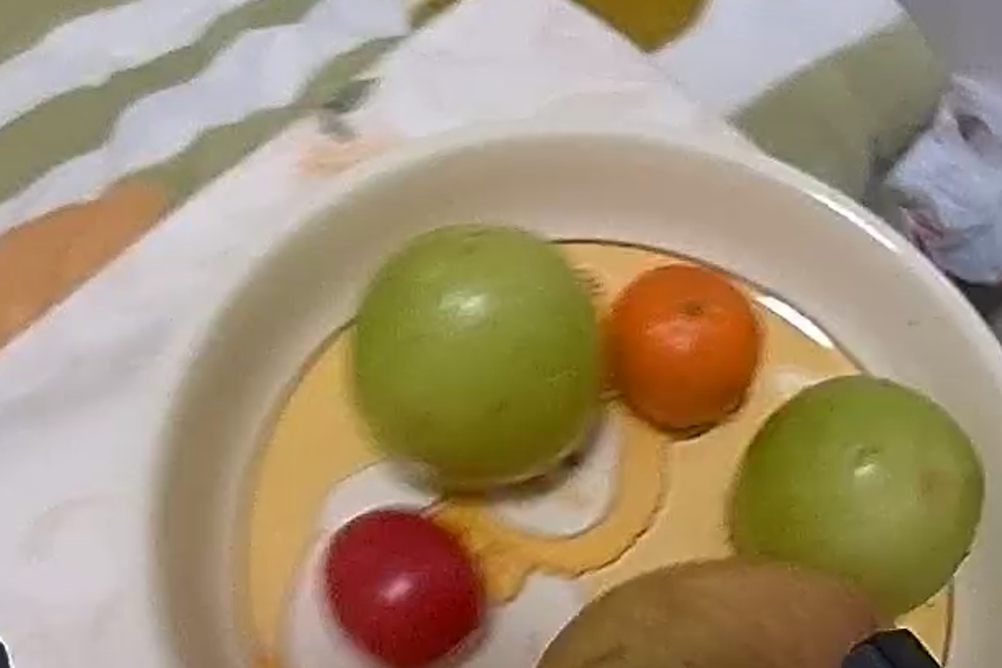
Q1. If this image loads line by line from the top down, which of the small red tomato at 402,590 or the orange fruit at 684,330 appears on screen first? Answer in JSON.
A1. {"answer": "the orange fruit"}

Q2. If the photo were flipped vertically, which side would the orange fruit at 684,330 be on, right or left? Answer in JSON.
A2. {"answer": "right"}

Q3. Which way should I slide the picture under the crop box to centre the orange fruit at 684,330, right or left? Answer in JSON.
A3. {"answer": "left"}

